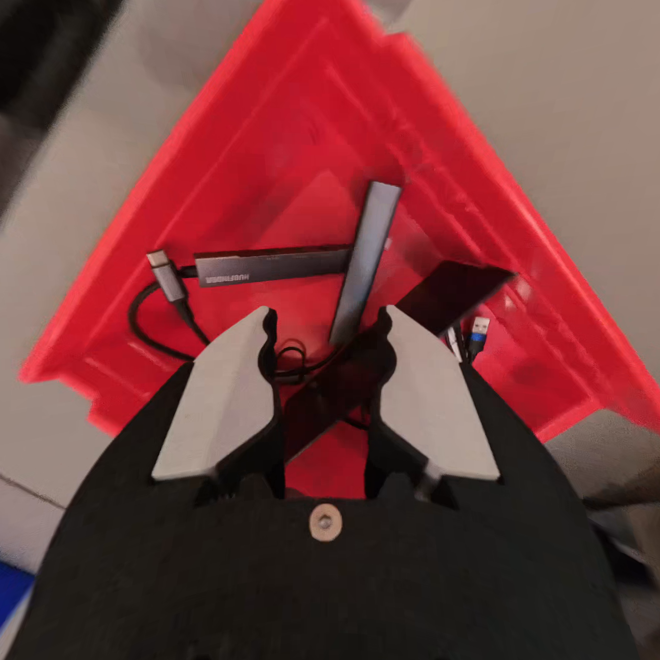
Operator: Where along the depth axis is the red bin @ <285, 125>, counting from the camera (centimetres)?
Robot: 14.7 cm
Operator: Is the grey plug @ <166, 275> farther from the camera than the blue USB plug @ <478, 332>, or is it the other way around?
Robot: The blue USB plug
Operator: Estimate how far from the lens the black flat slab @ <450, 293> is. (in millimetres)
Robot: 174 mm
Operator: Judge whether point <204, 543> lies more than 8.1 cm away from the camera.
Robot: No
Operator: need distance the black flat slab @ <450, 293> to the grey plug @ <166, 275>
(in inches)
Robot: 6.4 in
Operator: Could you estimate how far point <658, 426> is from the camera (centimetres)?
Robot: 15.9 cm
